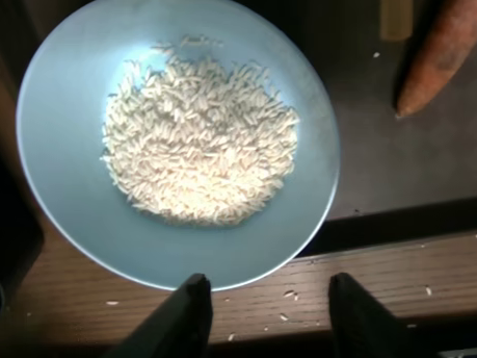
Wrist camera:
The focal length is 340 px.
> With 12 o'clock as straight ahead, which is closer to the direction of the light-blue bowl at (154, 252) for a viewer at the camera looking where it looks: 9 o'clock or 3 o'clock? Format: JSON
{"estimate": "9 o'clock"}
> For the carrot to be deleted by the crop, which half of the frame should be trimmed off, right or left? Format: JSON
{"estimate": "right"}
